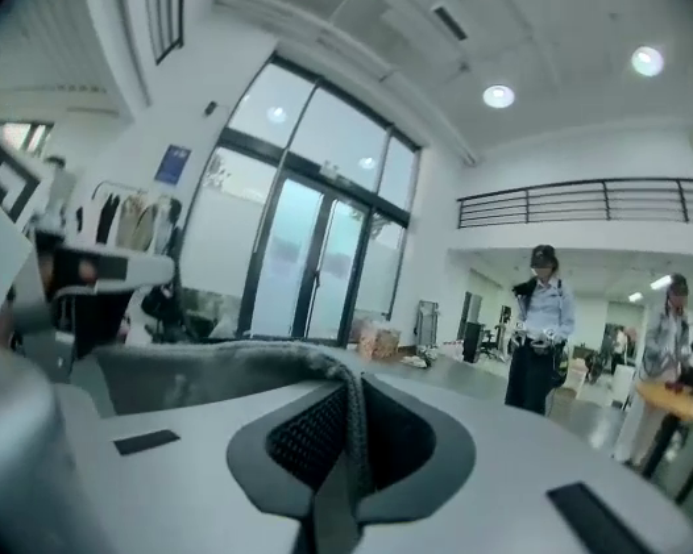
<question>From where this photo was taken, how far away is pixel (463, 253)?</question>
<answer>Pixel (463, 253) has a depth from the camera of 4.44 m.</answer>
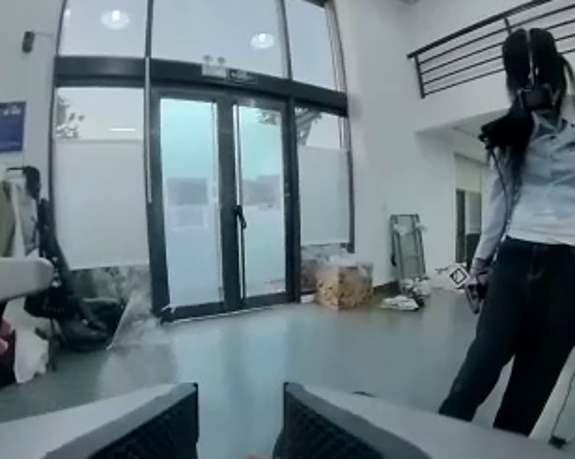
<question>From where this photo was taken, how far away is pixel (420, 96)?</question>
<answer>Pixel (420, 96) has a depth from the camera of 4.17 m.</answer>
